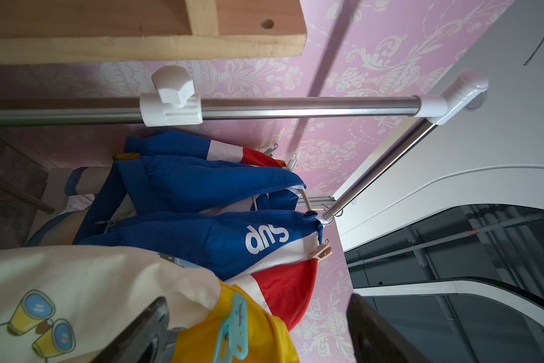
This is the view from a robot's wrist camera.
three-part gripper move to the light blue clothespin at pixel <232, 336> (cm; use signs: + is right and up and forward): [-1.8, -6.4, 2.3]
